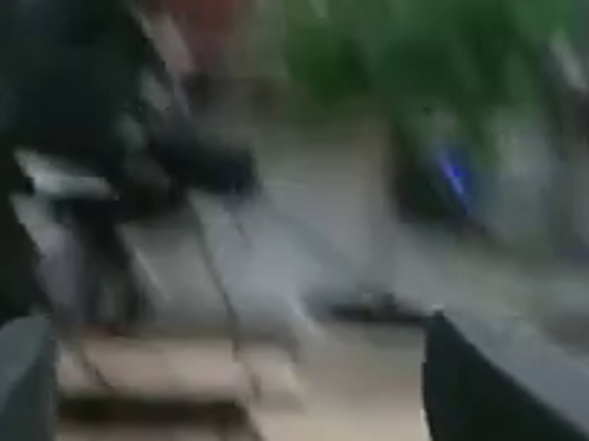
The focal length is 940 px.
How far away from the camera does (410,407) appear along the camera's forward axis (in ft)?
2.10

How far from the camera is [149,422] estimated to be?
2.934 feet

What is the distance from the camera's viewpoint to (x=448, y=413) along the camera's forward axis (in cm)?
10.2

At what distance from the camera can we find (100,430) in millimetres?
857

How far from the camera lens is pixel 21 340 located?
0.10 metres

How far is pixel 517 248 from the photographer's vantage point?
3970mm
